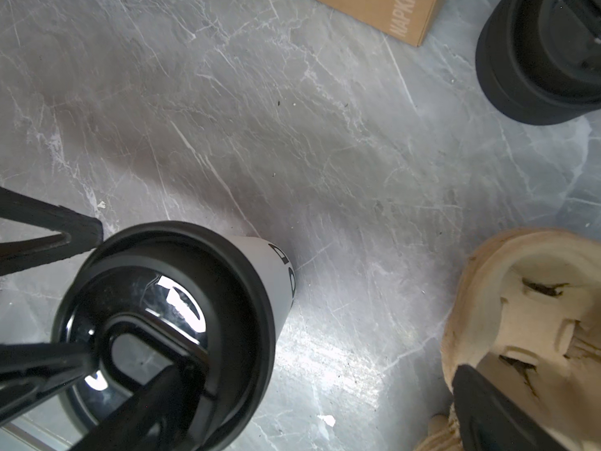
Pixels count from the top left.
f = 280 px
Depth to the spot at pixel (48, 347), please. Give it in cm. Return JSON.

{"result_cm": 9.3}

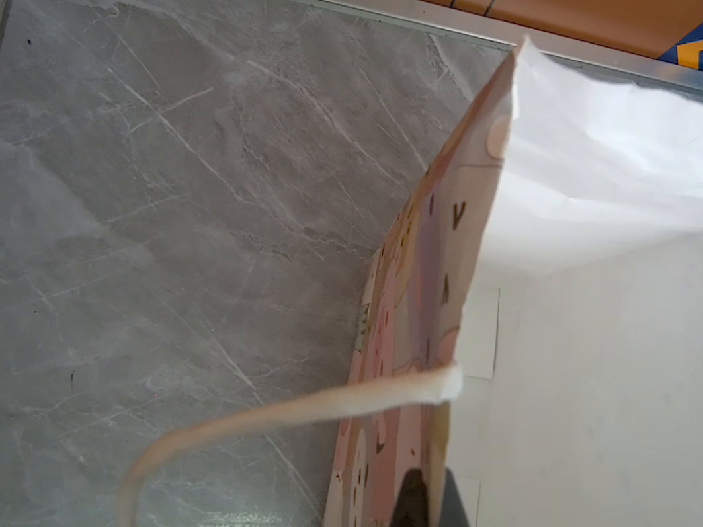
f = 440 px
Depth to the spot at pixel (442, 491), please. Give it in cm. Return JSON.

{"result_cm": 7.9}

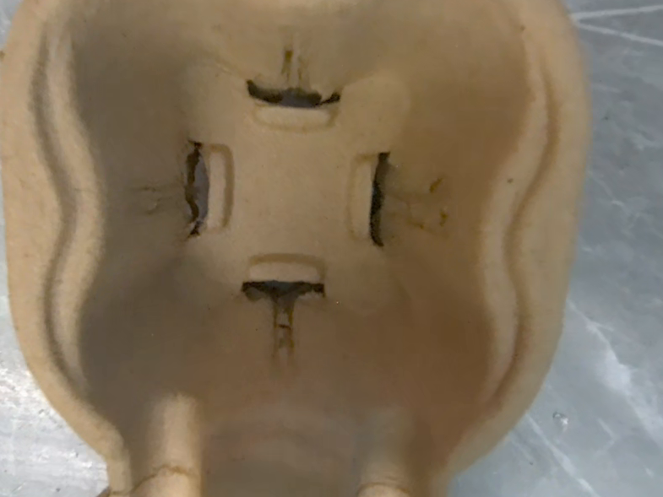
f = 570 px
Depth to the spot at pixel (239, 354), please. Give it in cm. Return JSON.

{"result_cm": 12.9}

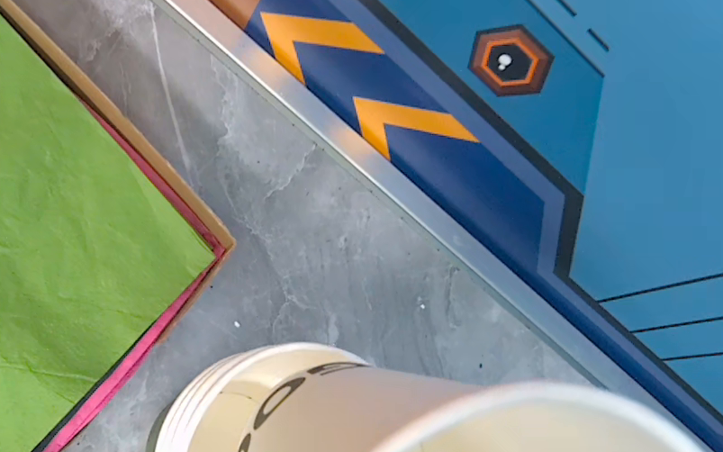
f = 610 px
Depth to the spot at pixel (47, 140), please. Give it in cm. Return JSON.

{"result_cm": 28.4}

